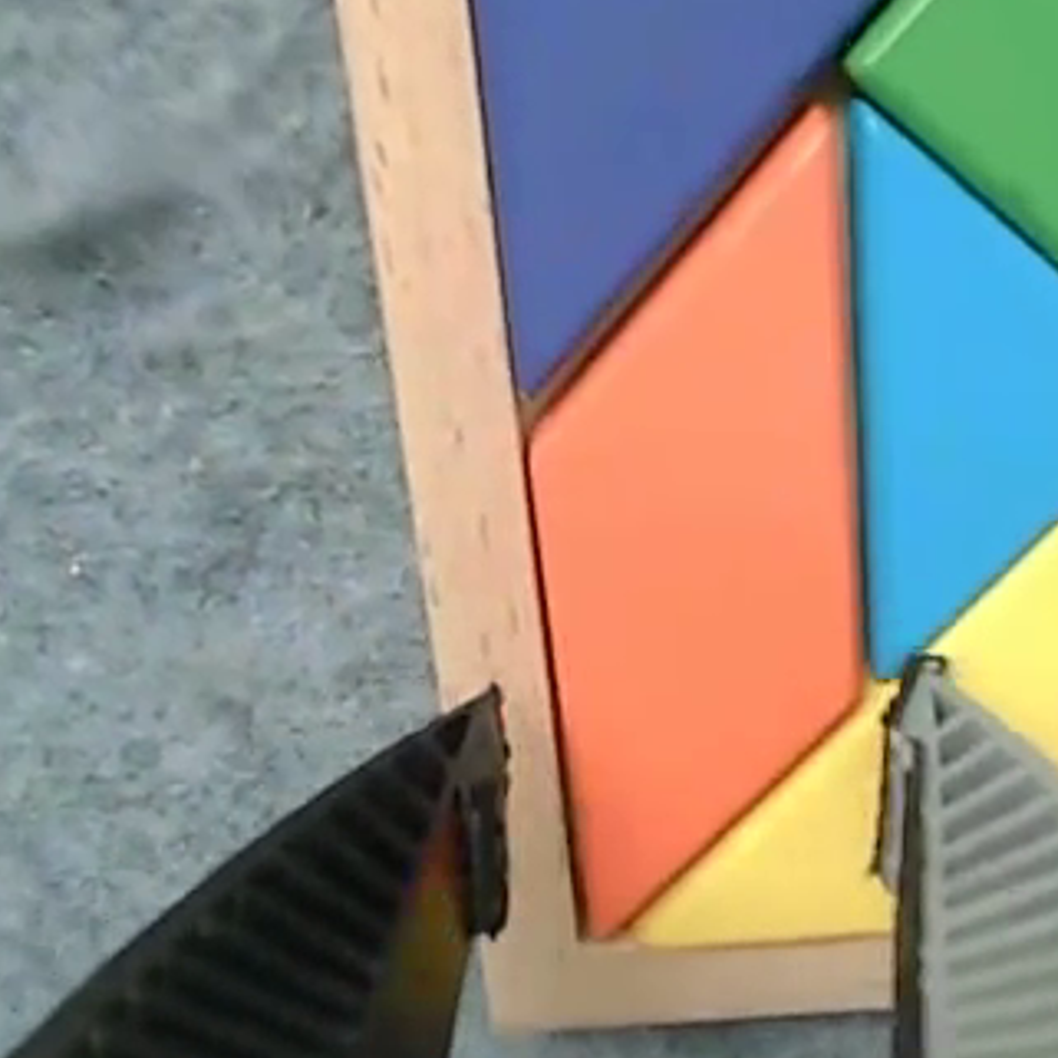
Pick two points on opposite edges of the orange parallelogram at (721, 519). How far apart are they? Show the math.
Physical size ~ 2.6 cm
Opposite edges: (534, 529), (854, 513)
Apparent size = sqrt((854 - 534)**2 + (529 - 513)**2) = 320 px
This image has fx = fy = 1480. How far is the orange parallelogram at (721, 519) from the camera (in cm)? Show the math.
Depth = focal length * physical size / apparent size = 1480 * 2.6 / 320 = 12.0 cm
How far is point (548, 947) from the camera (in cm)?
13.6
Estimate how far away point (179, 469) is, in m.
0.13
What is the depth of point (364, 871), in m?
0.11
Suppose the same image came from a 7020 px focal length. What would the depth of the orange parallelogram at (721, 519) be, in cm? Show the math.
Depth = focal length * physical size / apparent size = 7020 * 2.6 / 320 = 57.0 cm
